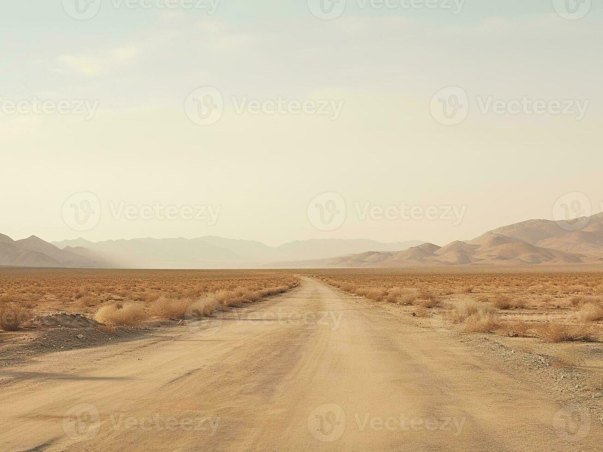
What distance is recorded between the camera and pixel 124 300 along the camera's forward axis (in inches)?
1309

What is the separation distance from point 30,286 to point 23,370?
47335 mm

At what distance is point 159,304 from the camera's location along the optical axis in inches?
920

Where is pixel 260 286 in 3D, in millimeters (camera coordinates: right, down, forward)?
(-3977, 5914, 53394)

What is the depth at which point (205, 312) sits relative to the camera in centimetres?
2447

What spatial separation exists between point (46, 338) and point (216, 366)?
6699 millimetres

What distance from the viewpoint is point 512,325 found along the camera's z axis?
17.9 m

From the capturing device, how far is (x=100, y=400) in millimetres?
8062

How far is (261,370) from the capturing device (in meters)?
10.7

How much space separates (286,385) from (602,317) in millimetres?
16098

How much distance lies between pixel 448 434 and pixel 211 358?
6.86 m

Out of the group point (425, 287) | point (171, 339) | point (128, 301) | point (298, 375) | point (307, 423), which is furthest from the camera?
point (425, 287)

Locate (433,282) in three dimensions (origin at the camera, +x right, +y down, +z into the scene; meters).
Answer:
(16.05, 6.82, 66.16)

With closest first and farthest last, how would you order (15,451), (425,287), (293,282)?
(15,451) → (425,287) → (293,282)

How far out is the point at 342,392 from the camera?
863 cm

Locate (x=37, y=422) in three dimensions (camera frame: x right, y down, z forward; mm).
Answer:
(-3339, 2481, 6877)

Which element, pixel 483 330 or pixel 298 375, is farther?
pixel 483 330

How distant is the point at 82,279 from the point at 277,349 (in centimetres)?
7078

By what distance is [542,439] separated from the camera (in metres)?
6.33

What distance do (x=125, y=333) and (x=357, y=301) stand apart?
2017 cm

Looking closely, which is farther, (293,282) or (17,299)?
(293,282)

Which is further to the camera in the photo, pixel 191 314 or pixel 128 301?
pixel 128 301

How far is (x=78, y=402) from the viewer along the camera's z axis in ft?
25.9
